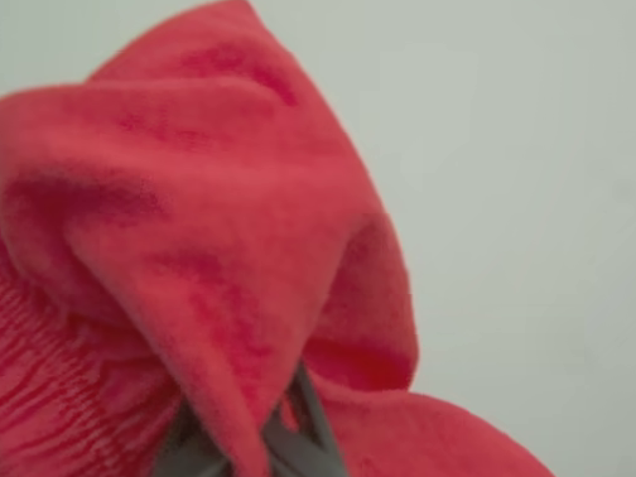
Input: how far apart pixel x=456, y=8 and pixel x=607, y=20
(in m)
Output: Approx. 0.130 m.
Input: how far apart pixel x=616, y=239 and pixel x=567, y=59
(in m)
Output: Approx. 0.169 m.
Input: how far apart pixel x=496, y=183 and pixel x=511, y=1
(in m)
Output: Approx. 0.161 m.
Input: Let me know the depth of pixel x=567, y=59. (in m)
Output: Approx. 0.588 m.
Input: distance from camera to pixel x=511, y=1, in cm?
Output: Approx. 59.2 cm.
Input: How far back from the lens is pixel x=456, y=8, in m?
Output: Approx. 0.603 m.
